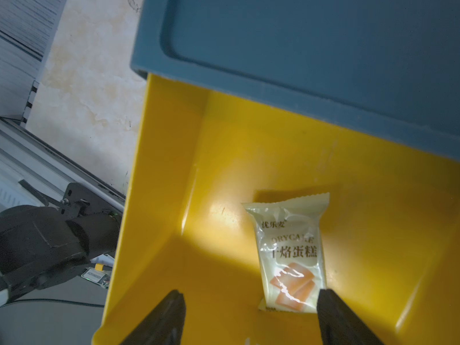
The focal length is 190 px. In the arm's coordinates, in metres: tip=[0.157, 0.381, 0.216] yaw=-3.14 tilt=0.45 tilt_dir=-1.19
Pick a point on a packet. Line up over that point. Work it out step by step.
Packet: pixel (285, 222)
Where the gripper would land: (270, 255)
Gap right in the picture: about 0.011 m
Gap up in the picture: about 0.022 m
Picture right, in the arm's axes = (cos(yaw), sin(yaw)) = (cos(-3.14), sin(-3.14)) = (-1.000, -0.002)
Picture up, in the arm's axes = (-sin(yaw), cos(yaw)) = (0.002, -1.000)
Move = gap right * picture right + gap up * picture up = 0.011 * (-1.000, -0.002) + 0.022 * (0.002, -1.000) = (-0.011, -0.022) m
Goal = tip + move = (0.157, 0.381) + (-0.011, -0.022) = (0.146, 0.359) m
Length of the move = sqrt((-0.011)^2 + (-0.022)^2) = 0.025 m
Lined up to begin with (within 0.02 m)? 0.025 >= 0.02, so no
